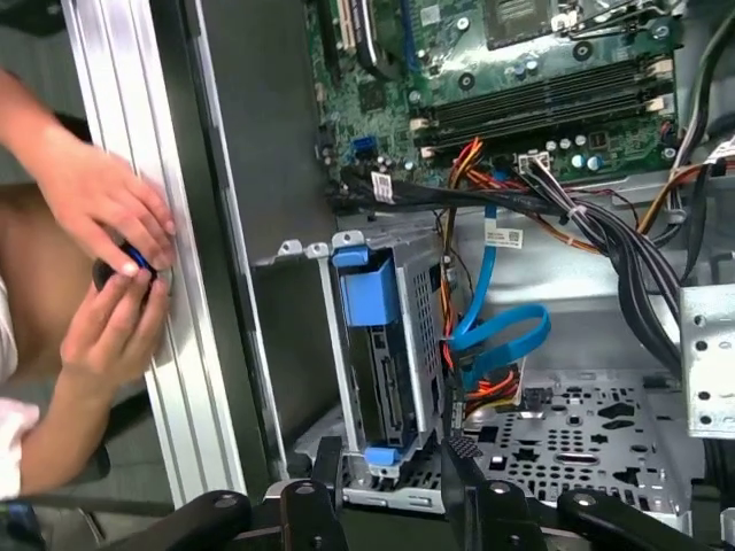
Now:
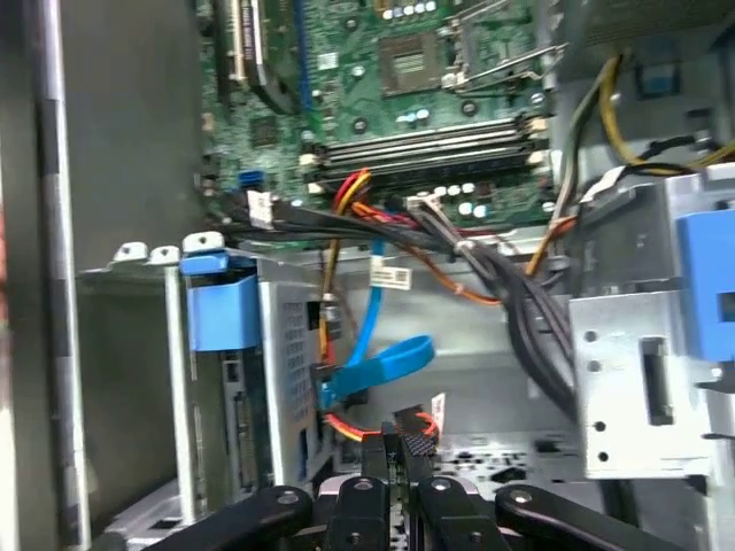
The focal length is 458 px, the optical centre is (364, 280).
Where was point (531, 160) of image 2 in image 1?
[651, 107]
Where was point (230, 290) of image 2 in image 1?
[372, 278]
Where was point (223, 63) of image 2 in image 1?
[329, 32]
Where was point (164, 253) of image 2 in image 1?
[317, 248]
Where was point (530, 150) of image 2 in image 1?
[650, 98]
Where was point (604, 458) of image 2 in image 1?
[707, 421]
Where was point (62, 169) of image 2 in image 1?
[230, 184]
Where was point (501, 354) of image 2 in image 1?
[611, 297]
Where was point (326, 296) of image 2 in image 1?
[445, 259]
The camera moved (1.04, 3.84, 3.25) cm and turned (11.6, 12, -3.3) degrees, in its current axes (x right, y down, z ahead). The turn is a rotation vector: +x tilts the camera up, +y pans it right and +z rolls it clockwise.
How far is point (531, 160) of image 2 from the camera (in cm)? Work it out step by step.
Same point in image 1: (651, 107)
Lens distortion: small
Corrected for the turn = (651, 107) rotated by (-11.6, -12, 3.3) degrees = (527, 230)
Disparity in y = 230 - 160 = 70 px
Pixels from centre = 230 - 280 = -50 px
Depth = (focal length * move down - pixels from centre * move ahead) / disparity = (458 * 3.84 - (-50) * 3.25) / 70 = (1758.72 - (-162.5)) / 70 = 1921.22 / 70 = 27.4 cm
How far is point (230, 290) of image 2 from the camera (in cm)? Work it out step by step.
Same point in image 1: (372, 278)
Lens distortion: small
Corrected for the turn = (372, 278) rotated by (-11.6, -12, 3.3) degrees = (271, 371)
Disparity in y = 371 - 290 = 81 px
Pixels from centre = 371 - 280 = 91 px
Depth = (focal length * move down - pixels from centre * move ahead) / disparity = (458 * 3.84 - 91 * 3.25) / 81 = (1758.72 - 295.75) / 81 = 1462.97 / 81 = 18.1 cm
